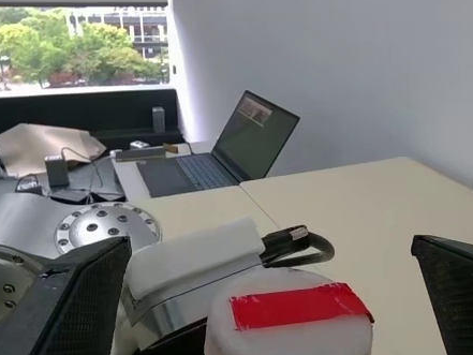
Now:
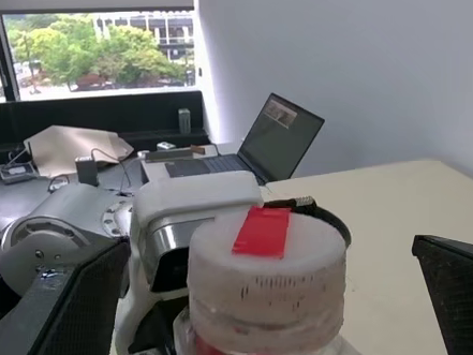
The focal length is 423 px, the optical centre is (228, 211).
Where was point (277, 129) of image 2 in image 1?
[251, 127]
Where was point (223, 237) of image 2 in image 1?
moved
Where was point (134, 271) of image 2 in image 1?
hidden
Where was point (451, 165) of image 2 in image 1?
[427, 164]
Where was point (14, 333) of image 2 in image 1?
on the gripper
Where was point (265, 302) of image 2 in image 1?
moved
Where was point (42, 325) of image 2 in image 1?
on the gripper
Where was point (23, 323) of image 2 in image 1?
on the gripper
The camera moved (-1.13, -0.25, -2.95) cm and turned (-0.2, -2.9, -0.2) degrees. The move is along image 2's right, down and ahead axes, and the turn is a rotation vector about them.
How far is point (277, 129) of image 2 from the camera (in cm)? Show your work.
In image 1: (251, 127)
Lens distortion: small
With the camera's turn undone = (251, 127) rotated by (0.2, 2.9, 0.2) degrees = (273, 125)
Shift in x = 273 - 277 = -4 px, too small to triangulate
Depth by eye ≈ 96.4 cm
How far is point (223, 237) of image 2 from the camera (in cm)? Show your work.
In image 1: it moved, so can't triangulate
Depth by eye ≈ 9.3 cm
